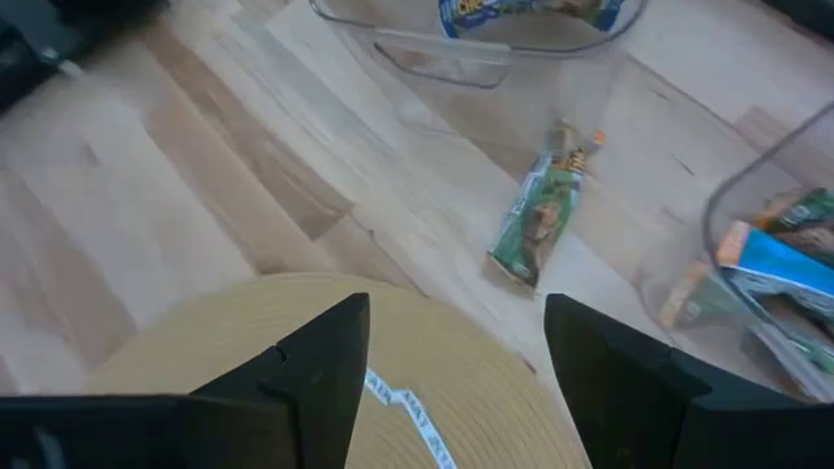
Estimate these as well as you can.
To line the gripper up with the silver wrapped bar at (411, 414) in its own frame, it must move 136 mm down.
From the viewpoint of this photo, the green wrapped bar at (537, 219) is 269 mm away.
To reach the silver wrapped bar at (411, 414), the hand has to go left.
The picture puts the silver wrapped bar at (411, 414) at a depth of 257 mm.
